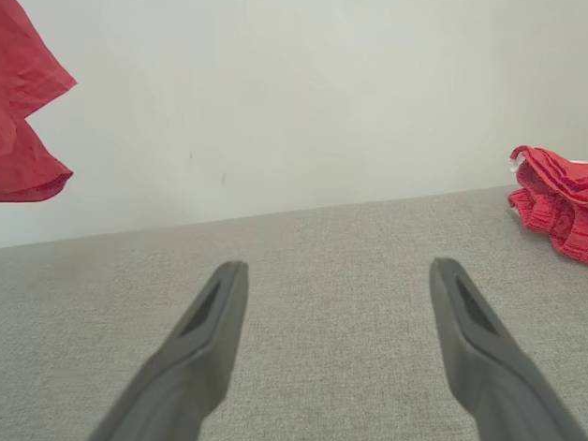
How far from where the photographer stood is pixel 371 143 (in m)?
0.585

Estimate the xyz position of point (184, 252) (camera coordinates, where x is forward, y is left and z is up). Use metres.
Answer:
(0.408, 0.092, -0.028)

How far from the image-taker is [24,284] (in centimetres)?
40.1

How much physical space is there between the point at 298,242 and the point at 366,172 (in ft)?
0.805

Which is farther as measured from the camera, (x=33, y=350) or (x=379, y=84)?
(x=379, y=84)

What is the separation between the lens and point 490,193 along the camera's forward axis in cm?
43.0

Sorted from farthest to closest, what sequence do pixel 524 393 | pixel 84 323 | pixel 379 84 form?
pixel 379 84 → pixel 84 323 → pixel 524 393

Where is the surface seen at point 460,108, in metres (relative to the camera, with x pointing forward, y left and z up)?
(0.557, -0.206, 0.140)

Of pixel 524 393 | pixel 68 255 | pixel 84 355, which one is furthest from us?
pixel 68 255

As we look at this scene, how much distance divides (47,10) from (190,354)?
1.989 ft

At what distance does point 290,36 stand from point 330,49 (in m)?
0.048

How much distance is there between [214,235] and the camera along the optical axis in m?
0.432

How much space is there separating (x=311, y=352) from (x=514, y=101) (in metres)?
0.451

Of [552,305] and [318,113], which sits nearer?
[552,305]

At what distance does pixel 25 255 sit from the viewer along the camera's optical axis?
0.472 m

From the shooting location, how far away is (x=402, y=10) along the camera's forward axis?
0.525 m

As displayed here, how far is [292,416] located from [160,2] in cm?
49.5

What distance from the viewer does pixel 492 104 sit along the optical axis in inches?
21.71

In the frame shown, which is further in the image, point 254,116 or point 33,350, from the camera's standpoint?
point 254,116

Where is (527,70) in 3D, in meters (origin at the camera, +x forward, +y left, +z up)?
(0.532, -0.281, 0.182)

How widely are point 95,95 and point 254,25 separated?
213mm

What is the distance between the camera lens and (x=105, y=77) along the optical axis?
1.928 ft

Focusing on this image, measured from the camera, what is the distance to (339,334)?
0.869 feet
